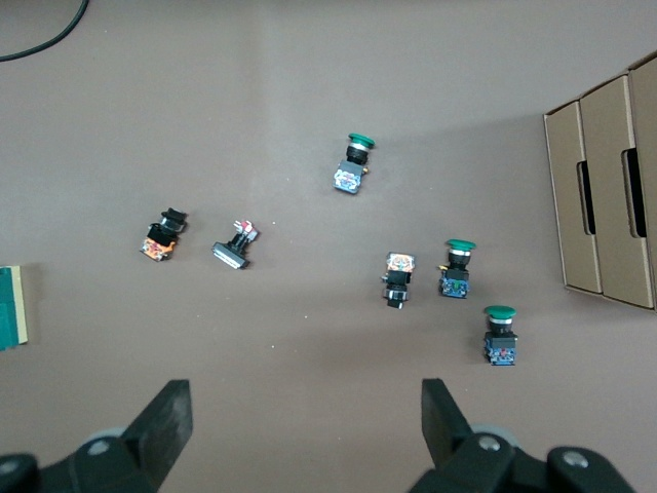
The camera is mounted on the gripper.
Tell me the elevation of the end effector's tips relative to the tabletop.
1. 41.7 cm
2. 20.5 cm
1
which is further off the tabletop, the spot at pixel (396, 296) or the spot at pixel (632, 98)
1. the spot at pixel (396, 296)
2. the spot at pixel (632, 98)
2
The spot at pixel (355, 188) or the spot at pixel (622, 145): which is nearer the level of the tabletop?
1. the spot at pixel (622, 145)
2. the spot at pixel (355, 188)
2
